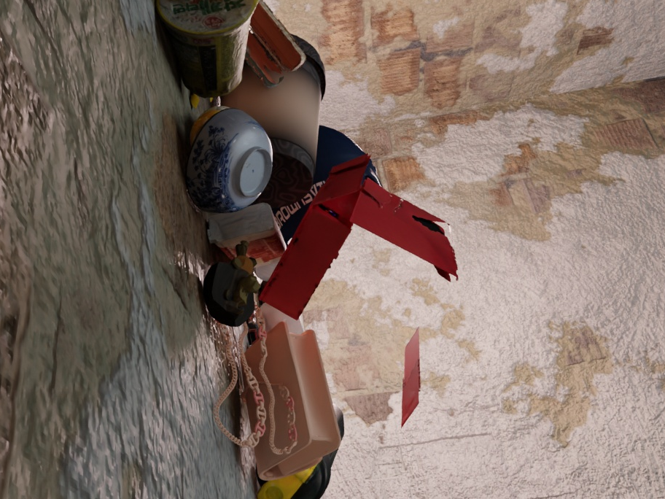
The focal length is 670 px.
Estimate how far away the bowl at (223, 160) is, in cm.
69.3
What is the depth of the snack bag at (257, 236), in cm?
86.1
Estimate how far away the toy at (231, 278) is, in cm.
69.6
